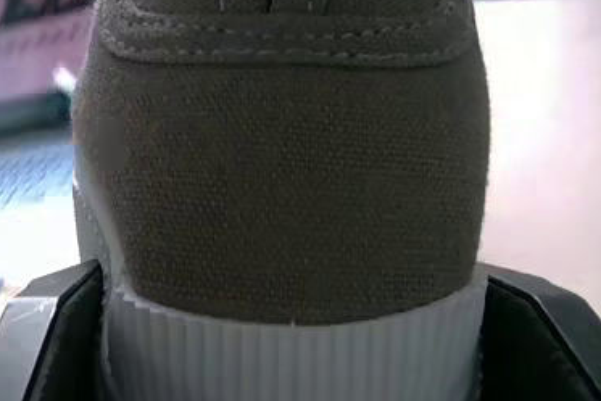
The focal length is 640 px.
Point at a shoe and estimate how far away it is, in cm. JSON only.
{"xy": [282, 95], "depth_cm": 7.3}
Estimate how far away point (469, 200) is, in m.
0.078
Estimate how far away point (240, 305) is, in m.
0.075
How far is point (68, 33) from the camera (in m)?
0.614
